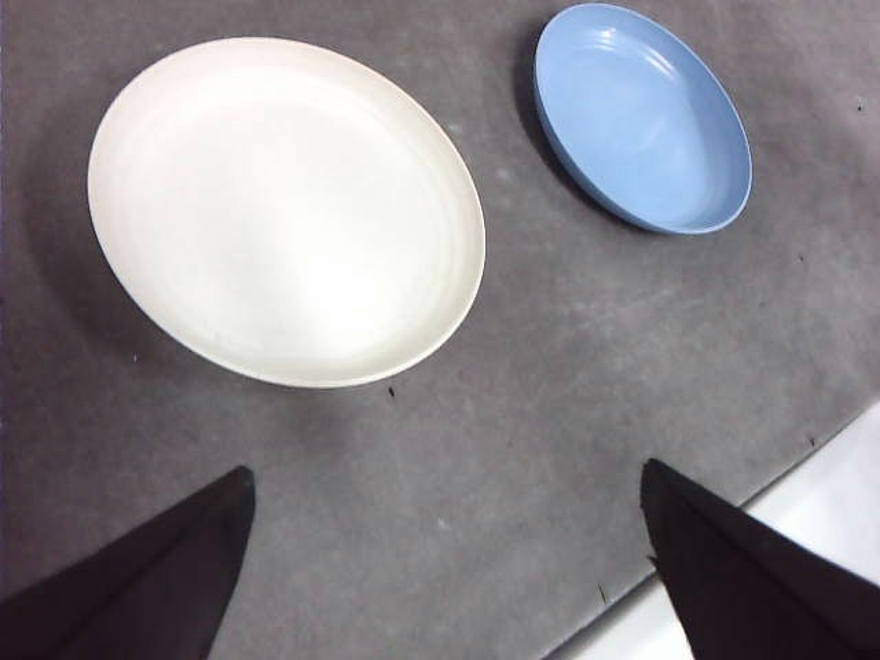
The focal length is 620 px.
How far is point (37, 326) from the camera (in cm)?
27.8
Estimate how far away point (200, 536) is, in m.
0.100
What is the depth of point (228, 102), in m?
0.346
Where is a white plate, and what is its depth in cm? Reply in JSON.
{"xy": [289, 219], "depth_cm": 34.2}
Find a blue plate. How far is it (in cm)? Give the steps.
Location: (640, 120)
Opposite edges: (546, 27), (734, 216)
Span in pixels = sqrt((734 - 546)**2 + (216 - 27)**2) = 267 px
Actual span ~ 19.9 cm
Depth = focal length * actual span / span in pixels = 620 * 19.9 / 267 = 46.2 cm
